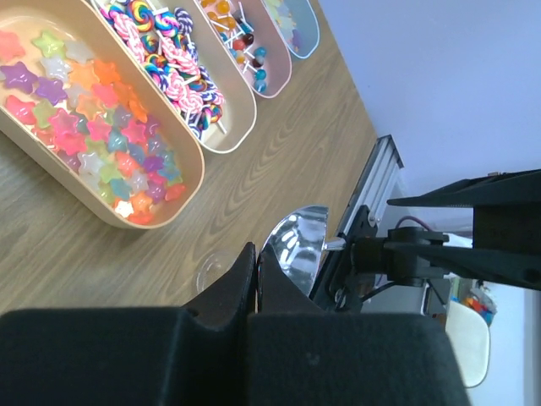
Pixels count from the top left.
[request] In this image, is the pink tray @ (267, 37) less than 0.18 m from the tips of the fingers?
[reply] no
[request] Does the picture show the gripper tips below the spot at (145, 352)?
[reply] no
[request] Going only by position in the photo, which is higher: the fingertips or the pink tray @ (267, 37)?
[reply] the pink tray @ (267, 37)
